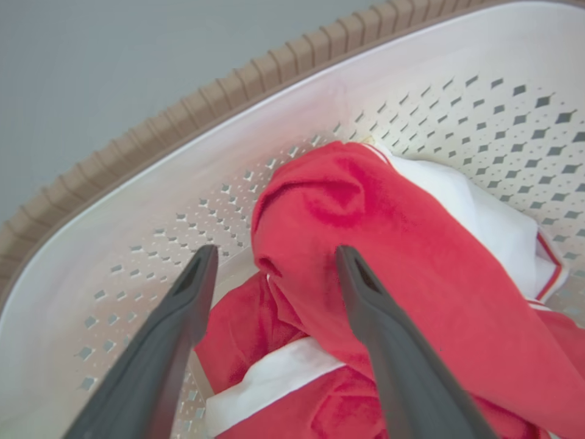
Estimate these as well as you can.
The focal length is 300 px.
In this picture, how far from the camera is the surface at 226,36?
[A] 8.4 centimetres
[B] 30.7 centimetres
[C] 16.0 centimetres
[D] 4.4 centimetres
[B] 30.7 centimetres
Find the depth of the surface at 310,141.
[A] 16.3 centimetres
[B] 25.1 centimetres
[A] 16.3 centimetres
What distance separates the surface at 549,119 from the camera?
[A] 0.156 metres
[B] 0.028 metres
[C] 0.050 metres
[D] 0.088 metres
[A] 0.156 metres
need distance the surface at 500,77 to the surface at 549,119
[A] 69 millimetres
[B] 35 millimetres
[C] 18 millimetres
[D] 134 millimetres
[B] 35 millimetres
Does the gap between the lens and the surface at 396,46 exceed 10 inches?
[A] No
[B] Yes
[A] No
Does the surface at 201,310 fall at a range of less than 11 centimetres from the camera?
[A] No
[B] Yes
[B] Yes
